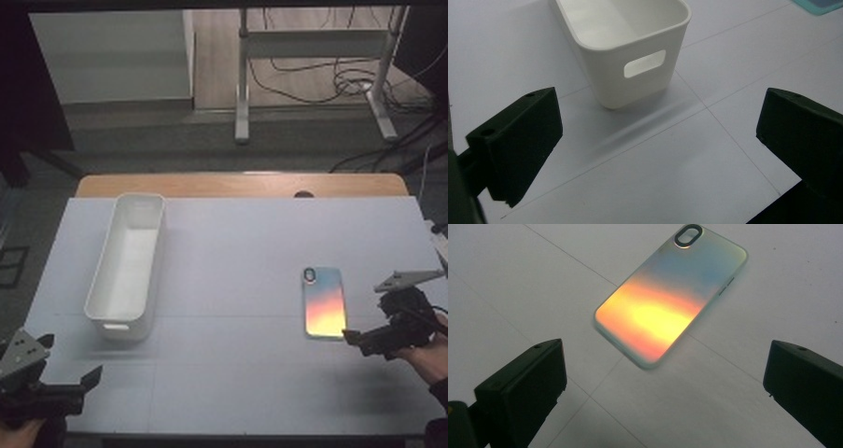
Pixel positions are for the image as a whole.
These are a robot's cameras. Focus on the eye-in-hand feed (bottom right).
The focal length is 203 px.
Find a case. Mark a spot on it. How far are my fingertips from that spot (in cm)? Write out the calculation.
Where the fingertips would meet: at (660, 348), depth ~ 11.2 cm
Case: at (667, 313), depth ~ 18.5 cm
Ahead = object depth - fingertip depth = 18.5 - 11.2 = 7.3 cm
Right of the fingertips ~ 1.1 cm
Down from the fingertips ~ -2.7 cm
Distance = sqrt(ahead**2 + right**2 + down**2) = sqrt(7.3**2 + 1.1**2 + (-2.7)**2) = 7.9 cm
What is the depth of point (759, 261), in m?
0.197
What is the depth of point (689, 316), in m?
0.183
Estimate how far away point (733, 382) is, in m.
0.162
